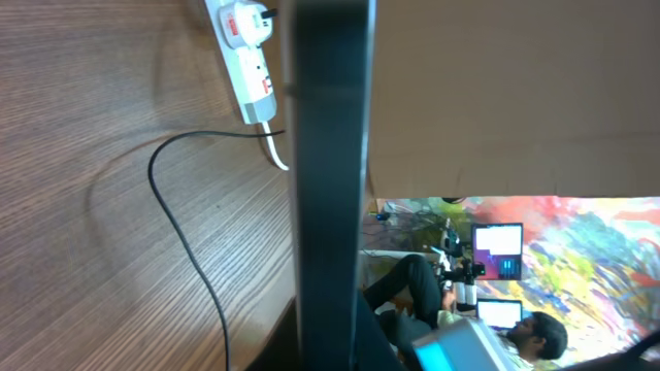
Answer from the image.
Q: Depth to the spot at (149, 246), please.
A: 33.3 centimeters, roughly.
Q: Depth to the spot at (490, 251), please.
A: 230.1 centimeters, roughly.
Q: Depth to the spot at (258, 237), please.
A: 49.0 centimeters, roughly.
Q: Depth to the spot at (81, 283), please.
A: 27.8 centimeters, roughly.
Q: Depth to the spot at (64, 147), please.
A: 26.7 centimeters, roughly.
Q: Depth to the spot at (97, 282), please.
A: 28.9 centimeters, roughly.
